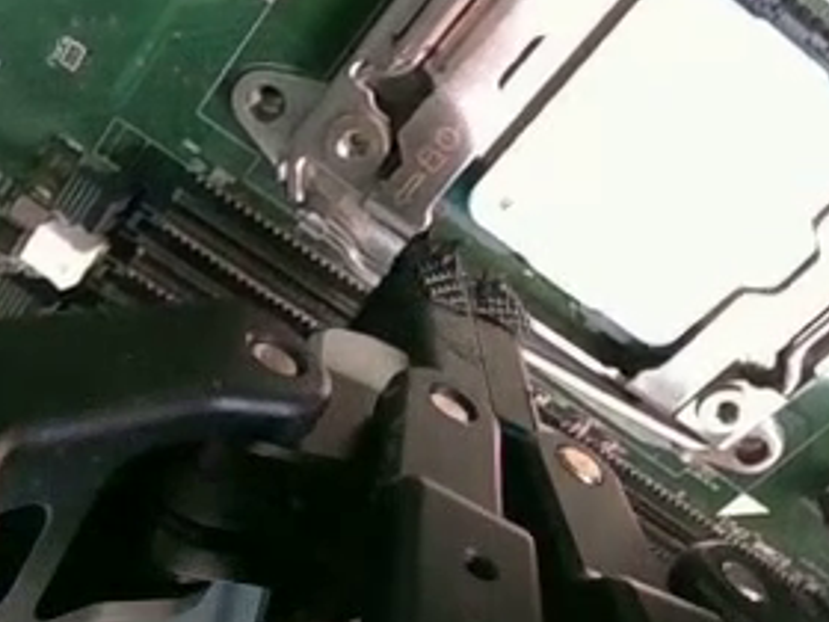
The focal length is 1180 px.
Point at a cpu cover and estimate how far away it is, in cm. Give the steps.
Pixel: (679, 176)
Edges: (575, 295), (795, 47)
Size in pixels = √((795 − 575)² + (295 − 47)²) = 332 px
Real size ≈ 4.3 cm
Depth = focal length × real size ÷ size in pixels = 1180 × 4.3 ÷ 332 = 15.3 cm
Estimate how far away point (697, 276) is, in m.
0.163
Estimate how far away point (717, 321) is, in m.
0.168
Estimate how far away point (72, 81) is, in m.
0.163
